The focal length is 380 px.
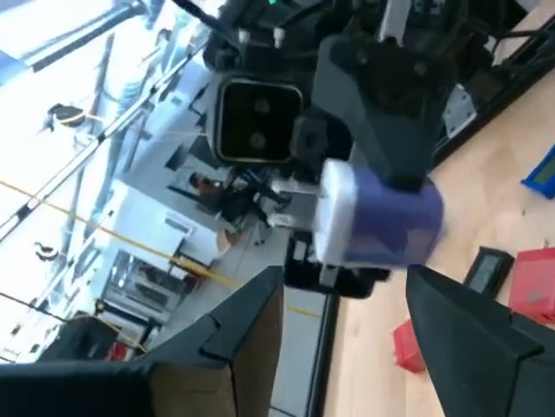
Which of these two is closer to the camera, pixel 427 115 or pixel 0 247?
pixel 427 115

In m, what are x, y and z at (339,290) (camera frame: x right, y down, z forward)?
(0.038, 0.050, 0.227)

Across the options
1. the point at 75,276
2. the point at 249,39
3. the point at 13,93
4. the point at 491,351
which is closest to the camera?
the point at 491,351

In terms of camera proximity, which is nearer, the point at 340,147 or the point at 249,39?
the point at 340,147

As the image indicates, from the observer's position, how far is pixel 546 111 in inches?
16.09

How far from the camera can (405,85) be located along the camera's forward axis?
155 mm

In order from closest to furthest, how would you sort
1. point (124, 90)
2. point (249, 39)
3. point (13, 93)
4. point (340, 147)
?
1. point (340, 147)
2. point (249, 39)
3. point (13, 93)
4. point (124, 90)

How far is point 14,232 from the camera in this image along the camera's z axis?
3.547 meters

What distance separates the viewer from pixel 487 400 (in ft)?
0.207

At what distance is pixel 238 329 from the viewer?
0.226 feet

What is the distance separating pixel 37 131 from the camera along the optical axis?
12.033 feet

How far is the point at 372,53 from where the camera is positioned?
154 mm

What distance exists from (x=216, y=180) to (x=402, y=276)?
454.8cm

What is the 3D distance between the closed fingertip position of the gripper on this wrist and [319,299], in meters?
2.808

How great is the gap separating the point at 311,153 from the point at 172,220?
4.731 meters

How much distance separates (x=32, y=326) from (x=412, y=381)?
4227 mm

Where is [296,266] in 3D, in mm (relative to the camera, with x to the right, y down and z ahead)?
(12, 35, 222)

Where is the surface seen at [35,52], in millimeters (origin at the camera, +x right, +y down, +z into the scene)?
(-2138, -1379, 3497)

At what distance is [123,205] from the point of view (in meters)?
4.580

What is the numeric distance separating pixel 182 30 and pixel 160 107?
1062 millimetres

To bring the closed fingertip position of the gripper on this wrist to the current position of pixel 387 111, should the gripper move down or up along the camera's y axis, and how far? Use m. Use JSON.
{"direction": "up", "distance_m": 0.058}

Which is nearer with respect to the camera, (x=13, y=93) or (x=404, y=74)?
(x=404, y=74)

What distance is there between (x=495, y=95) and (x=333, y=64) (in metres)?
0.442

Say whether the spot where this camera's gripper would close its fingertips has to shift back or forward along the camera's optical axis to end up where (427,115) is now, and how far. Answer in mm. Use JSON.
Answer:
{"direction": "forward", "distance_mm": 36}

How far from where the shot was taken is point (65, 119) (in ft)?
12.845

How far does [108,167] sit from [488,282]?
465.5 cm

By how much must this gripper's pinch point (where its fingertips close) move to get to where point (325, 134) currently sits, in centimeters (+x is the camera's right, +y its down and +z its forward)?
(0.6, -5.8, 8.7)
